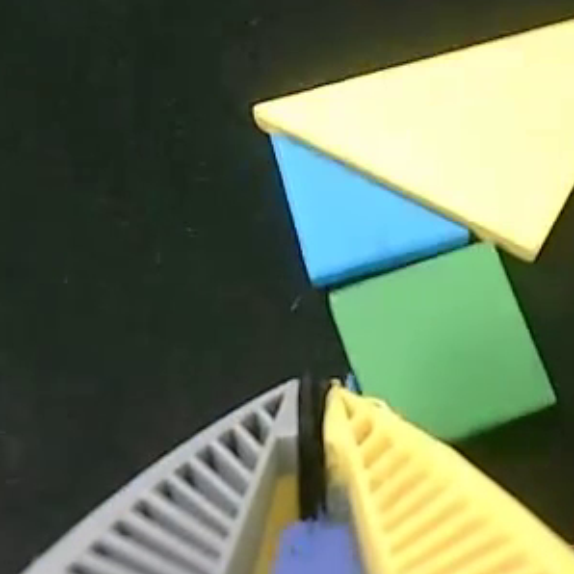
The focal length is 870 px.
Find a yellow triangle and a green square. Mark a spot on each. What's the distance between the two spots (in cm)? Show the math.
Yellow triangle: pixel (484, 130), depth ≈ 18.6 cm
Green square: pixel (438, 341), depth ≈ 17.1 cm
Difference in the image plane ≈ 4.5 cm
Depth difference = 18.6 - 17.1 = 1.5 cm
Straight-line distance = sqrt(difference in the image plane^2 + depth difference^2) = sqrt(4.5^2 + 1.5^2) = 4.7 cm
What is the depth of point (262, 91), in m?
0.20
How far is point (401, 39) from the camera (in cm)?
20.3
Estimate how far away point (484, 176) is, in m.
0.18
